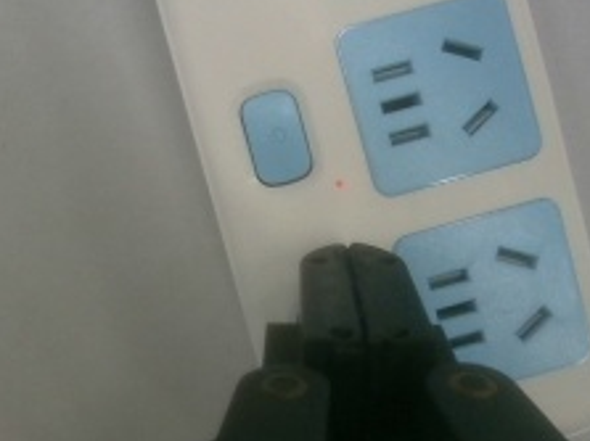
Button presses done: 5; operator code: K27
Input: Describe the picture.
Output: A closed black gripper is over a white power strip with blue socket panels and a blue button, lying on a plain grey surface.
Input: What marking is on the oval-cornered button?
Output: It has a small, faint circle in its middle.
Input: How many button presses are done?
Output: 5 button presses
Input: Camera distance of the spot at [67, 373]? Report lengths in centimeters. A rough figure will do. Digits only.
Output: 14
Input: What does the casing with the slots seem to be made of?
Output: Hard plastic
